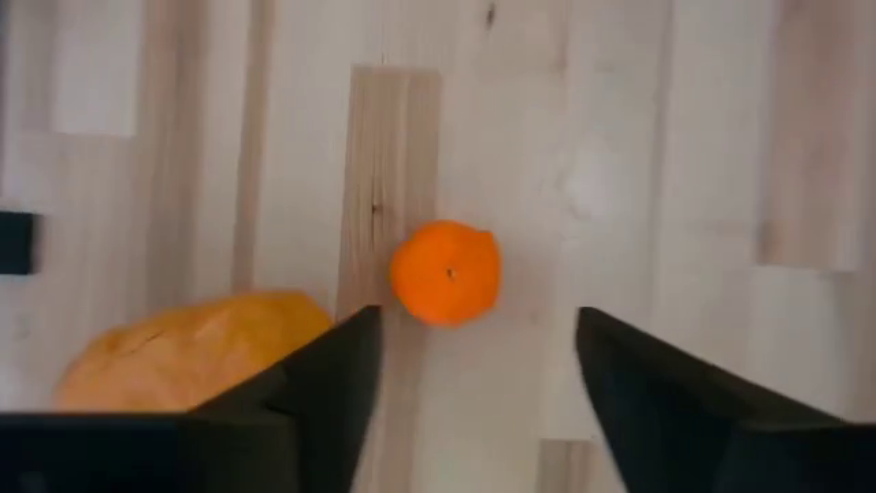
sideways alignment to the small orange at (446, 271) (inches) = left 0.3
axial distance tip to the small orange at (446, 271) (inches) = 1.8
